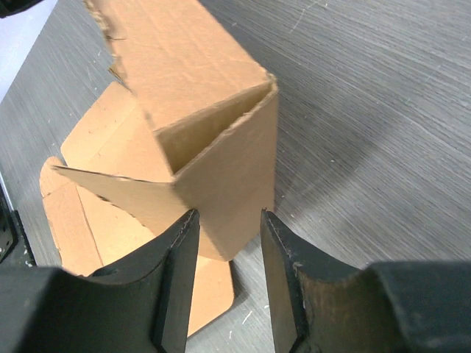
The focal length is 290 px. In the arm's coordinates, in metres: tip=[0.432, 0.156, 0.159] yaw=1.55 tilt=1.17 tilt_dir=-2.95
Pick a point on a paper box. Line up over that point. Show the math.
Paper box: pixel (207, 101)
Spot straight below the gripper: (297, 231)
Offset right in the image ≈ 0.010 m, ignoring height (the point only appears left of the landing spot because of the viewpoint)
Offset up in the image ≈ 0.043 m
Image right, in the arm's axes = (cos(yaw), sin(yaw)) = (cos(1.55), sin(1.55)) = (0.021, 1.000)
Image up, in the arm's axes = (-sin(yaw), cos(yaw)) = (-1.000, 0.021)
Move = offset right × image right + offset up × image up = 0.010 × (0.021, 1.000) + 0.043 × (-1.000, 0.021) = (-0.043, 0.011) m
Goal = tip + move = (0.432, 0.156) + (-0.043, 0.011) = (0.389, 0.167) m
Length of the move = √((-0.043)² + 0.011²) = 0.044 m
Lined up before moving (within 0.02 m)? 0.044 ≥ 0.02, so no
